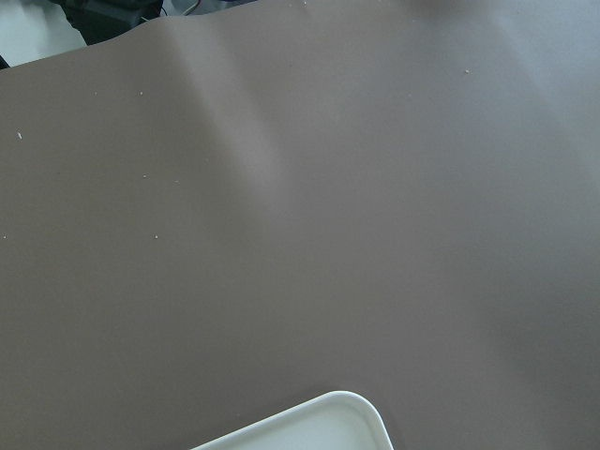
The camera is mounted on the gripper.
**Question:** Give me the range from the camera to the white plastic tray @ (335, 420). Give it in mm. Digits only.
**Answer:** 345

